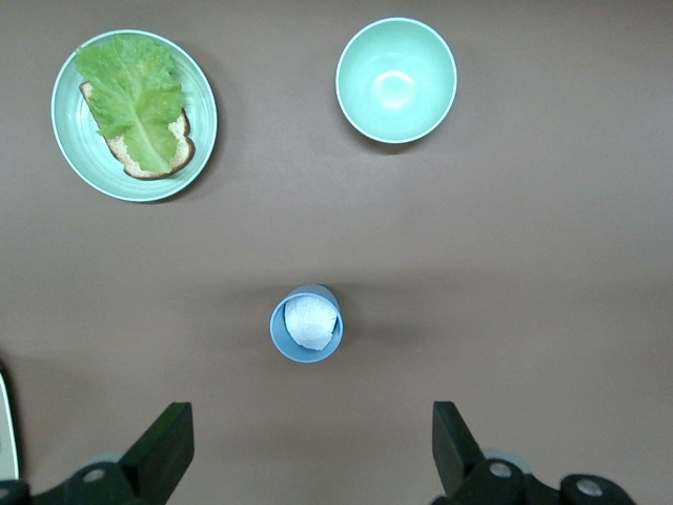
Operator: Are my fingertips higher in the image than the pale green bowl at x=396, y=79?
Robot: No.
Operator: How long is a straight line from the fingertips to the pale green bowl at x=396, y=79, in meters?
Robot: About 0.437 metres.
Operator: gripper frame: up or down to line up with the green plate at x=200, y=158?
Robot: Up.
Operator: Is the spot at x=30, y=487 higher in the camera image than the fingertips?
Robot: No.
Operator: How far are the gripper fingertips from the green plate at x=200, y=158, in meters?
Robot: About 0.420 metres.
